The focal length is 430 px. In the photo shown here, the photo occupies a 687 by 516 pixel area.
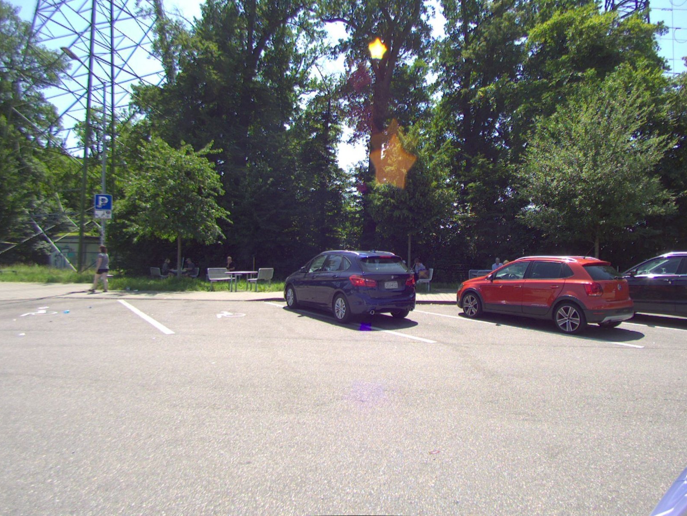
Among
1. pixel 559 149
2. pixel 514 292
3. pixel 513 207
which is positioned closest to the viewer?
pixel 514 292

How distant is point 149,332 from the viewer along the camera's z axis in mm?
8075

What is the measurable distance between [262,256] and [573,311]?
74.9 ft

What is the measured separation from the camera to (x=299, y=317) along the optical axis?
394 inches

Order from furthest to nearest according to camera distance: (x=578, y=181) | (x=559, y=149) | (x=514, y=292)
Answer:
(x=559, y=149) > (x=578, y=181) > (x=514, y=292)

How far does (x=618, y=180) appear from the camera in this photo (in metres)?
15.8

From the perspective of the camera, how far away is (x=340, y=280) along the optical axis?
372 inches

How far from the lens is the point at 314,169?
26.3 metres

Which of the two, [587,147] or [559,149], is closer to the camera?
[587,147]

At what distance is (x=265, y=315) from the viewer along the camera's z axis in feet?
33.4

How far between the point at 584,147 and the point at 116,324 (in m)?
18.5

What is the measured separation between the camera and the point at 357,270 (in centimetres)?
905

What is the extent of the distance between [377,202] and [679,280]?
1112 centimetres

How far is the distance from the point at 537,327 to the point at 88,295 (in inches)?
549

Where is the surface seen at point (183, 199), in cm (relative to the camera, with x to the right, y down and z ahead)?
(-657, -230, 1781)

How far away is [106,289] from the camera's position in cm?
1687

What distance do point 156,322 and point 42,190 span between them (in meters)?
59.7

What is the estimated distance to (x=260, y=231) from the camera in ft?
89.7

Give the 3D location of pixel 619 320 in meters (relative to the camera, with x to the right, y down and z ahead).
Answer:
(5.74, 1.26, 8.64)

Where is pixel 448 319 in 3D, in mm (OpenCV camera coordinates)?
(2453, 1359, 9810)

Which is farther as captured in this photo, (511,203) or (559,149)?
(511,203)

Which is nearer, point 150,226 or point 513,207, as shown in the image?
point 150,226

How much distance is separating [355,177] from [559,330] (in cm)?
2158
